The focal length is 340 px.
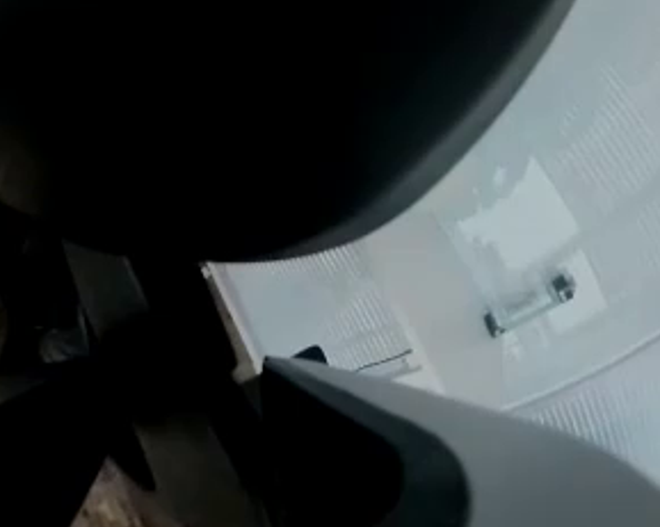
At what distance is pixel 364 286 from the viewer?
1.25 metres

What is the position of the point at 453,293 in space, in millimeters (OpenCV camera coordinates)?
(380, 95, 1129)

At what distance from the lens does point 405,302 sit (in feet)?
3.88

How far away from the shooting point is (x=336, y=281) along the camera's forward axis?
1.30m

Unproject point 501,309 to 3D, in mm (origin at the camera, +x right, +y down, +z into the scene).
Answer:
(510, 142, 1074)

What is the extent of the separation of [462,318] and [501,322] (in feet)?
0.38

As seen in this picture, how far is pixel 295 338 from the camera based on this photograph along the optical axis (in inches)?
55.97

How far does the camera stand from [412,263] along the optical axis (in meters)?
1.17

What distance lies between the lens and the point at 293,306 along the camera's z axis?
1397 millimetres

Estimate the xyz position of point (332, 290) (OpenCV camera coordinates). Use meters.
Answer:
(0.010, 0.100, 1.312)

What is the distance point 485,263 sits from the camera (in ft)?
3.54

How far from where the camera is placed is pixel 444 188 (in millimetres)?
1087

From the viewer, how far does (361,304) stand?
1.27 m
